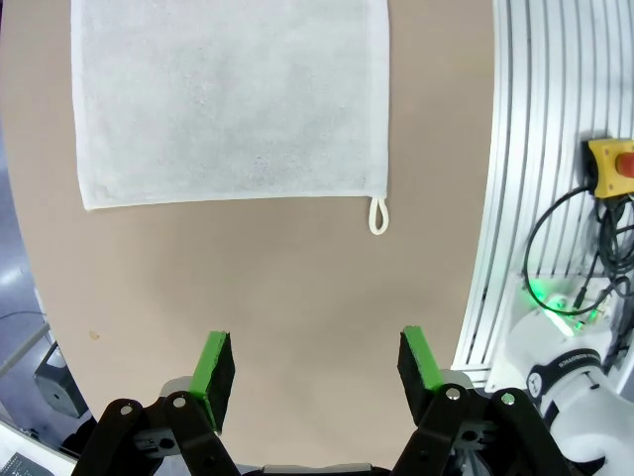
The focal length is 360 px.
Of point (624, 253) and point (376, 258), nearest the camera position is point (376, 258).
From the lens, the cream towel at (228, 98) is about 31 cm away.
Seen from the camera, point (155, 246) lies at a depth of 38 cm.
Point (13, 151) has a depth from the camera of 35 cm.
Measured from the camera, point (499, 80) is 40 cm away.
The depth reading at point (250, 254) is 37 cm.
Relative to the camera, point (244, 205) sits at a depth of 35 cm.
